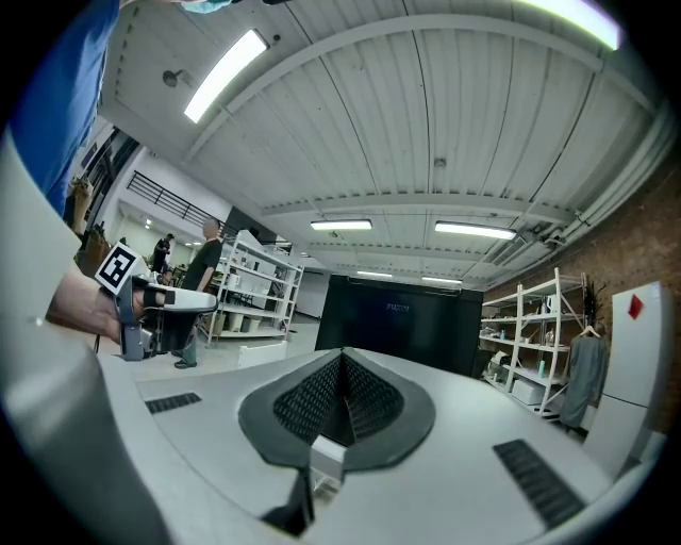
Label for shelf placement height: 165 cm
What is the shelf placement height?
The shelf placement height is 165 cm.

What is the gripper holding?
The gripper doesn't appear to be holding anything.

Of the point at 314,269 and the spot located at 400,318, is the latter farther from the camera? Return a boolean.
false

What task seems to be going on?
Unclear, perhaps setting up handheld grippers

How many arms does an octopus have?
An octopus has eight arms.

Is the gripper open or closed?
Closed

